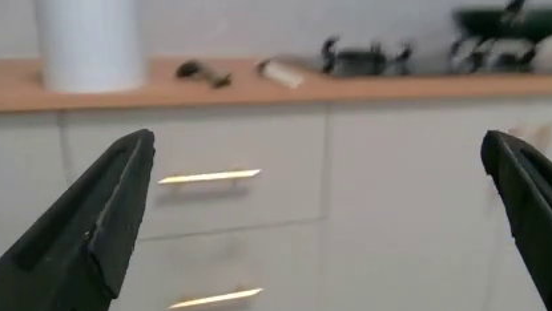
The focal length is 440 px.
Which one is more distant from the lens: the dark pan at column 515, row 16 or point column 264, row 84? dark pan at column 515, row 16
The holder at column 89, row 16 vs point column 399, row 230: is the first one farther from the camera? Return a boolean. False
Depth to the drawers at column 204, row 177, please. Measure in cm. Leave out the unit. 66.9
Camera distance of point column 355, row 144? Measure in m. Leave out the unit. 0.739
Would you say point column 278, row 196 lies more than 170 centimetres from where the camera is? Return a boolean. False
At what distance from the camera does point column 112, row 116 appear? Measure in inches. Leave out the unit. 24.7
